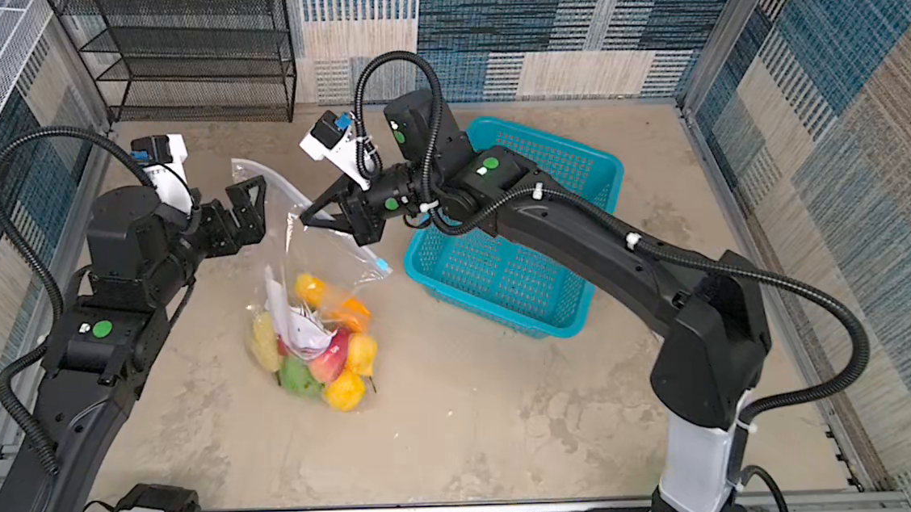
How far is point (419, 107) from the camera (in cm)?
61.8
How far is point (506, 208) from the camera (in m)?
0.577
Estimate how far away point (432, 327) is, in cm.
94.1
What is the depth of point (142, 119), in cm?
120.5
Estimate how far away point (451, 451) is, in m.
0.830
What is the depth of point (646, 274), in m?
0.504
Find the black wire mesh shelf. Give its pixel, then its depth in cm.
(153, 21), 110.3 cm
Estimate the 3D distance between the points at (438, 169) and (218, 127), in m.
0.689
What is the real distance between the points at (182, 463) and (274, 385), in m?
0.153
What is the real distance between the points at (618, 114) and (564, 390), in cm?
59.8
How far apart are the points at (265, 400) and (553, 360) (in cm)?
42.4
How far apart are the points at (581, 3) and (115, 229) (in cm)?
89.9
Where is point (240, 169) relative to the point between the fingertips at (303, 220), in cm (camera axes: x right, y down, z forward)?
-8.8, -6.2, 5.0
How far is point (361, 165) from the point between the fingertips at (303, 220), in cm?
12.2
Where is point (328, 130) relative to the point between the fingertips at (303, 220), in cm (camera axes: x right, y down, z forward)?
3.7, -10.5, -8.0
